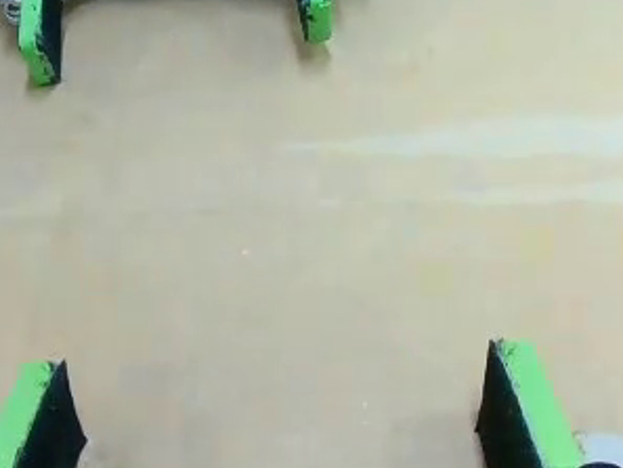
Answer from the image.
which one closer to camera, point x=615, y=234 or point x=324, y=103?
(a) point x=615, y=234 (b) point x=324, y=103
a

How far away from the viewer does point x=187, y=7 sit?
(a) 44.3 centimetres (b) 27.0 centimetres
b

I need the actual distance from point x=615, y=234 to point x=154, y=317, not the on-screen one.
(a) 7.6 centimetres (b) 17.4 centimetres (c) 11.5 centimetres
c

Which one is more in the foreground, point x=544, y=129 or point x=154, y=317?
(a) point x=544, y=129 (b) point x=154, y=317
b

Pick the nearer of point x=470, y=171 and point x=219, y=414.
(a) point x=470, y=171 (b) point x=219, y=414
b

